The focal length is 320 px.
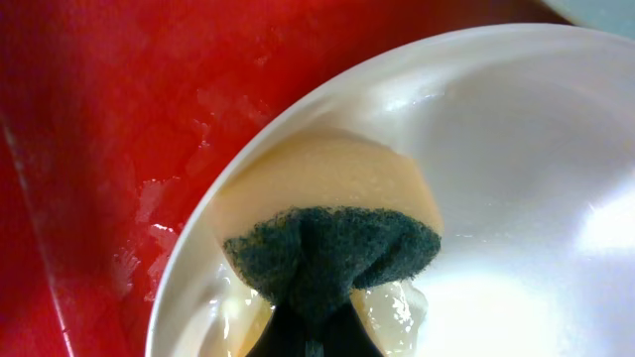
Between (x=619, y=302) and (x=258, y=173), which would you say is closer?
(x=258, y=173)

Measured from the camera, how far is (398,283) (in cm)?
10.2

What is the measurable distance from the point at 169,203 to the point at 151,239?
0.012 meters

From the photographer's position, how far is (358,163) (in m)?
0.090

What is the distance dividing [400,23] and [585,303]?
118 millimetres

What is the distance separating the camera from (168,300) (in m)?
0.098

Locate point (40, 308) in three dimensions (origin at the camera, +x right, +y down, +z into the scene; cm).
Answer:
(-8.4, 3.9, 9.6)

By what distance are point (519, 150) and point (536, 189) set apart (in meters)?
0.015

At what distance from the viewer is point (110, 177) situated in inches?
3.55

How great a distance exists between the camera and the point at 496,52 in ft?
0.268

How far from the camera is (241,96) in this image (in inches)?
3.53

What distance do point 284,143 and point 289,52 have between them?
0.99 inches

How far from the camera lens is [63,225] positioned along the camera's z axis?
9.1 cm

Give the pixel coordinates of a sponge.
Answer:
(327, 198)

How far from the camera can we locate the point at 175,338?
0.101m

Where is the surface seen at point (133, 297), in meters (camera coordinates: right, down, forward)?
(-0.057, 0.036, 0.099)

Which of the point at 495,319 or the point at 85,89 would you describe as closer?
the point at 85,89

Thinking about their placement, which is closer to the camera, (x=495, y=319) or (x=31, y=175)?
(x=31, y=175)
